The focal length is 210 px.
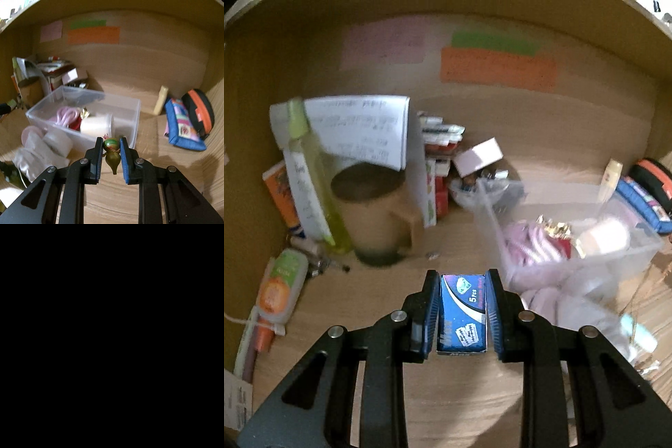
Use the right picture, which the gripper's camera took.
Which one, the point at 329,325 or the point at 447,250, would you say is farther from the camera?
the point at 447,250

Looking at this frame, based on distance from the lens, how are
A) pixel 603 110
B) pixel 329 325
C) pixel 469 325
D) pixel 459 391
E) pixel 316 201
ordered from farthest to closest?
pixel 603 110
pixel 316 201
pixel 329 325
pixel 459 391
pixel 469 325

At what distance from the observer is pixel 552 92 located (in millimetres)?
301

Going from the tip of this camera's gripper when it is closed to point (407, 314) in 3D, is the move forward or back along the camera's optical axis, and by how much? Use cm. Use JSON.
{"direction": "back", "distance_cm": 5.2}

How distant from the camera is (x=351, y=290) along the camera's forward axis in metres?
0.235

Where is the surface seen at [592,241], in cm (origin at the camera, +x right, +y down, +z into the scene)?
(18.5, 2.3, 22.6)

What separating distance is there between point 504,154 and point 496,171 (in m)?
0.063

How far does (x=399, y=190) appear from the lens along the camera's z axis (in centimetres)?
21.7

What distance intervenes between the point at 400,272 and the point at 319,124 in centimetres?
20.4

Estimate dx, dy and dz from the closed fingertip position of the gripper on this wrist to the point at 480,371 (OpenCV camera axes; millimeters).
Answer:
(19, 106, 32)

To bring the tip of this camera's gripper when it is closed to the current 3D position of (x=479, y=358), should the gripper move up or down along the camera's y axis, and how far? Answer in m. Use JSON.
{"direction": "down", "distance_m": 0.097}

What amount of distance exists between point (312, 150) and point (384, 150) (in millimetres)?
95

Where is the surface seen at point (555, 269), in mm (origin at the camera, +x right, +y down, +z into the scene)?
(98, 42, 173)

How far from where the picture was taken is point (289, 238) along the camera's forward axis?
0.269 metres

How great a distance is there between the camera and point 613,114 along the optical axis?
12.25 inches

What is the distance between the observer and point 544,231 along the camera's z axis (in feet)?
0.920

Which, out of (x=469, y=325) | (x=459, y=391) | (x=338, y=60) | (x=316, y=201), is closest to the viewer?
(x=469, y=325)

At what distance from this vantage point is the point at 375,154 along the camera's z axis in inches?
7.70

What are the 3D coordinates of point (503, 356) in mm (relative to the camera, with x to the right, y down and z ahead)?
(19, 48, 63)

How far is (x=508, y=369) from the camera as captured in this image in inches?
6.36

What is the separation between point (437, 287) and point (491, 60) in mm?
356

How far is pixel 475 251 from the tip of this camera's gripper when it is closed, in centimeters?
16.2

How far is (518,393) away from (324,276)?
0.269m

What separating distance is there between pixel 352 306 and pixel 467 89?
36.4cm

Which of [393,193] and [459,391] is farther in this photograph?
[393,193]

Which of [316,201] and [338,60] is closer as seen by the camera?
[316,201]

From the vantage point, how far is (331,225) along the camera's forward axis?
251 millimetres
